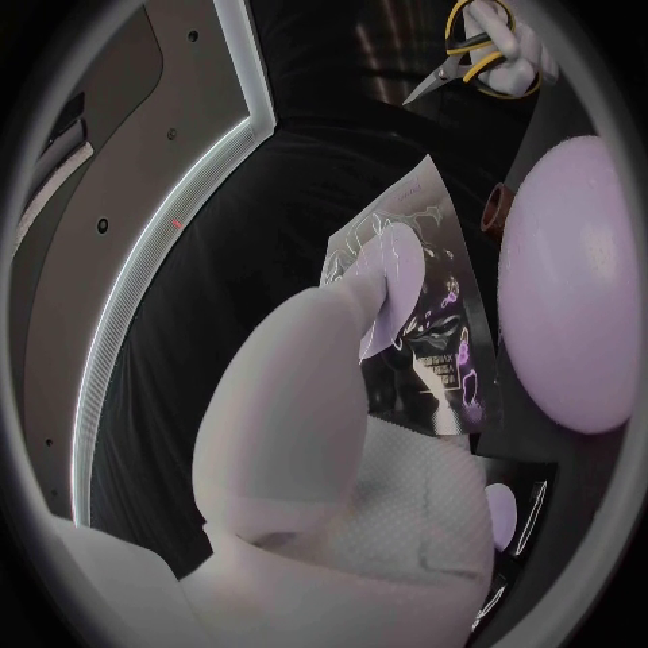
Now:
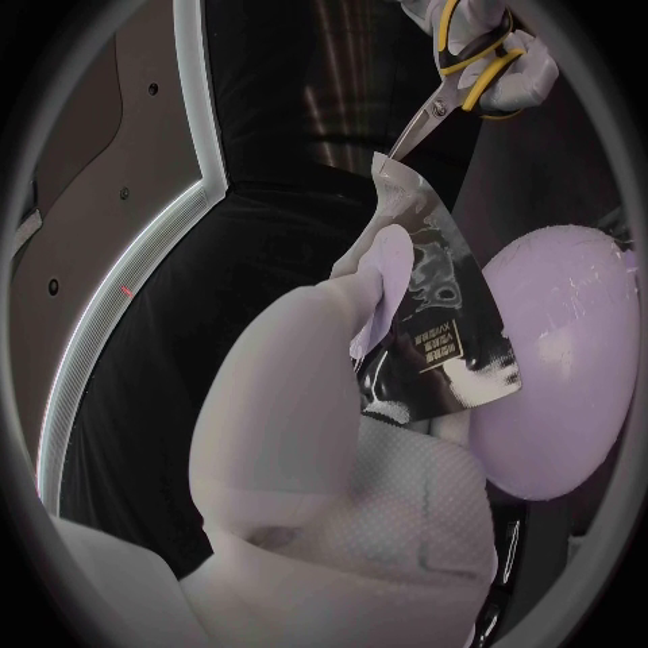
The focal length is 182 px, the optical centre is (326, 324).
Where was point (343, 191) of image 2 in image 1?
[398, 129]
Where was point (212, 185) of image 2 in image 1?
[260, 122]
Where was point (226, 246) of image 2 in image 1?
[275, 179]
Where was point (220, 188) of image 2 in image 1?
[269, 125]
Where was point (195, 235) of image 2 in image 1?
[243, 170]
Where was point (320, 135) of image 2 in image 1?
[373, 70]
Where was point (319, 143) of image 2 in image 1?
[372, 78]
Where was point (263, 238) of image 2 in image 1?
[314, 171]
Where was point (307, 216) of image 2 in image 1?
[359, 152]
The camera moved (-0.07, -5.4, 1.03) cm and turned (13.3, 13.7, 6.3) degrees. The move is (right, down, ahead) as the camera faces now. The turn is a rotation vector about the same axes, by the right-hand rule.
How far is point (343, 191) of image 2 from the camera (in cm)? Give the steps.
In image 1: (398, 129)
Lens distortion: too large to triangulate
Depth ≈ 107.5 cm
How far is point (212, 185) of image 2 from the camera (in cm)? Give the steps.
In image 1: (260, 122)
Lens distortion: too large to triangulate
Depth ≈ 118.5 cm
